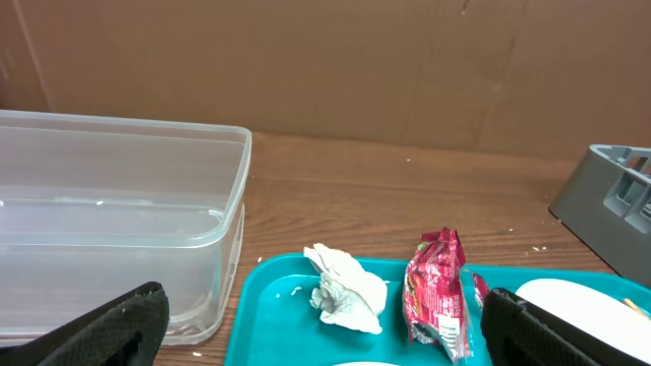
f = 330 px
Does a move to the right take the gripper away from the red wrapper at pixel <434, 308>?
No
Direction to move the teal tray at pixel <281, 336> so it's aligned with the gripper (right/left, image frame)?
right
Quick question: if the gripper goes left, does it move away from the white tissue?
Yes
